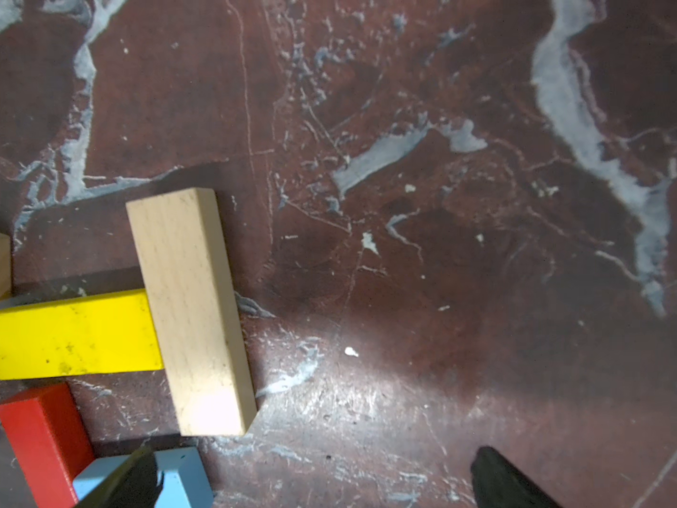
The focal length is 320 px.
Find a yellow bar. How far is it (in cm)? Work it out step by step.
Position in the image: (93, 334)
Opposite edges: (64, 300), (74, 375)
Size in the image = sqrt((74 - 64)**2 + (375 - 300)**2) = 76 px
True size ~ 3.1 cm
Distance from the camera = focal length * true size / size in the image = 320 * 3.1 / 76 = 13.1 cm
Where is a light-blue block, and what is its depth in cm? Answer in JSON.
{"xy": [185, 498], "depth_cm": 13.9}
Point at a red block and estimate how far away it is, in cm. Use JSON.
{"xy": [40, 417], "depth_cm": 14.8}
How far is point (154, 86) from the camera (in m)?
0.121
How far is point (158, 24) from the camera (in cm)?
11.6
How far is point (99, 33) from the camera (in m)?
0.121
